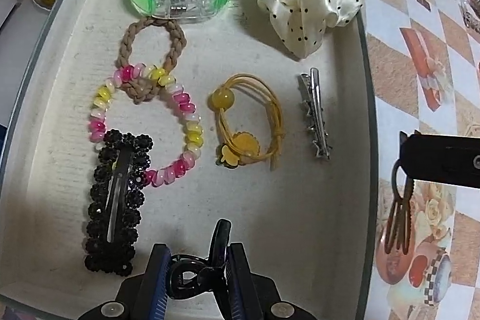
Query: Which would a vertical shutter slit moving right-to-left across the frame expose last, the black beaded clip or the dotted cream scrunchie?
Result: the black beaded clip
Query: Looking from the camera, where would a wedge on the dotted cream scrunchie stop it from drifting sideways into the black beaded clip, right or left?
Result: left
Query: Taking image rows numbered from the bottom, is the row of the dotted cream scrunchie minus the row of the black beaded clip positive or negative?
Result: positive
